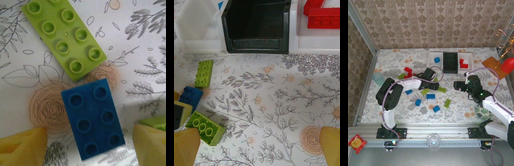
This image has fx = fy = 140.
deeper of pixel <144, 102> and the blue brick at pixel <92, 119>:
Pixel <144, 102>.
deeper of pixel <70, 60> and pixel <24, 138>:
Pixel <70, 60>.
distance from camera to the green brick at pixel <64, 36>:
0.10 meters.
pixel <136, 158> depth from viewpoint:
0.11 meters.
pixel <104, 49> depth:
0.11 meters.
